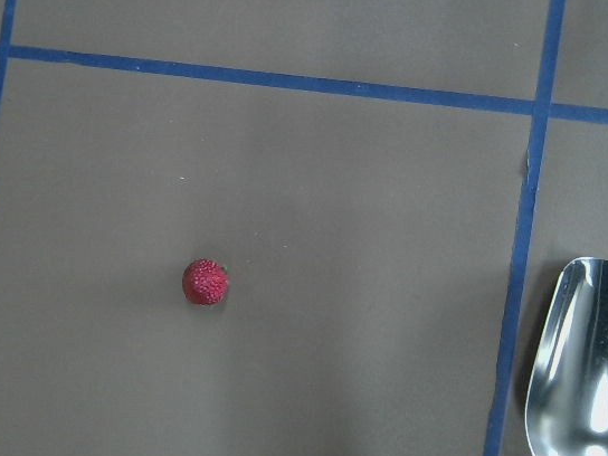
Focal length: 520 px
Camera-to-spot at <35, 196> range in inches? Use a full sentence. -> The z-distance from the camera to the spot at <35, 196> is 15.3 inches.
What is the distance between the camera and the spot at <198, 428> in inches? Use a full sentence. -> Along the camera's viewing axis, the spot at <198, 428> is 14.8 inches out.
Along the viewing direction, how far away is the spot at <47, 312> in inches? Use a full sentence. -> From the viewpoint of this photo, the spot at <47, 312> is 15.3 inches away.
How far from the spot at <35, 196> is the spot at <583, 133> in inches? Use a full sentence. -> The spot at <583, 133> and the spot at <35, 196> are 15.6 inches apart.
Estimate depth: the spot at <231, 407>. (in inches) Use a full sentence. -> Relative to the camera, the spot at <231, 407> sits at a depth of 14.7 inches.
Please report the distance between the lens and the spot at <92, 228>. (in inches) Use a full sentence. -> The distance between the lens and the spot at <92, 228> is 15.1 inches.
So how far away from us is the spot at <481, 254> in this picture in inches? Use a full sentence. -> The distance between the lens and the spot at <481, 254> is 13.9 inches.
